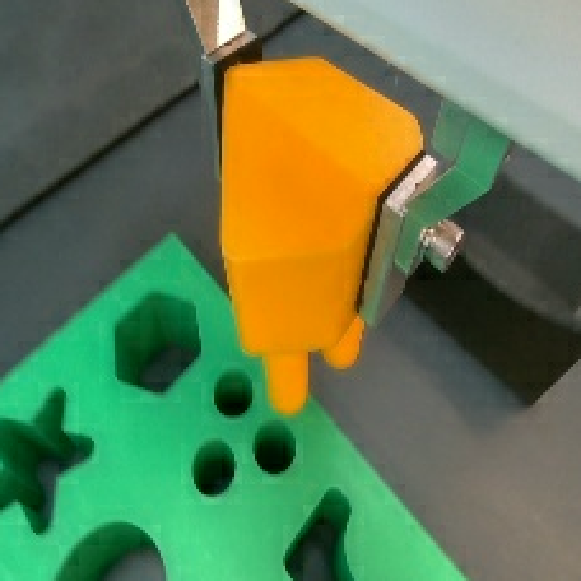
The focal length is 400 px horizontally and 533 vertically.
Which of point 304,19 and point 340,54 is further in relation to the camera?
point 304,19

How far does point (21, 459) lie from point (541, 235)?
0.379 meters

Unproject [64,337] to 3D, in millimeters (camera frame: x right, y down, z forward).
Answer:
(-131, 21, 225)

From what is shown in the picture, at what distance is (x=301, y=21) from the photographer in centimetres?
48.1

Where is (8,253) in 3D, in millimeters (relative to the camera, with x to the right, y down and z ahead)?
(-228, -22, 312)

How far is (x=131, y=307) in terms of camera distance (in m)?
0.237

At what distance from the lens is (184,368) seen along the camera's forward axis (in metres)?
0.273

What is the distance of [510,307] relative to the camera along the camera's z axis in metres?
0.249

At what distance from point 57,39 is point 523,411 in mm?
424

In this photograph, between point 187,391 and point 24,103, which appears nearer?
point 187,391

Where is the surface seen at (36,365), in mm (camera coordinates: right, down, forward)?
(-142, 32, 216)

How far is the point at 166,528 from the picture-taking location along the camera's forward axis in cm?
18.4

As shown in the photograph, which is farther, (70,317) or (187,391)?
(70,317)

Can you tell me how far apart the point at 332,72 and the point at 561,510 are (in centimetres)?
24.4

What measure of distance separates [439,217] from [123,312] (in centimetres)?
19.2

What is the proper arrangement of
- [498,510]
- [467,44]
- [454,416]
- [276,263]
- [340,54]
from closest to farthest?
[467,44], [276,263], [498,510], [454,416], [340,54]

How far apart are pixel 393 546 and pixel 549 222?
23.9cm

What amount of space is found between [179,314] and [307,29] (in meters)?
0.339

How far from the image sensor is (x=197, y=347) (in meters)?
0.270

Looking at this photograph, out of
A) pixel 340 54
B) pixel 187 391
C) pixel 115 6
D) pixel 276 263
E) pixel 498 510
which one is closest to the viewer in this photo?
pixel 276 263

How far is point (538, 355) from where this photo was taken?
0.824 feet

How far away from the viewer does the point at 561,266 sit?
30.9 cm

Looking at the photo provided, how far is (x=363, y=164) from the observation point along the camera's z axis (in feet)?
0.374
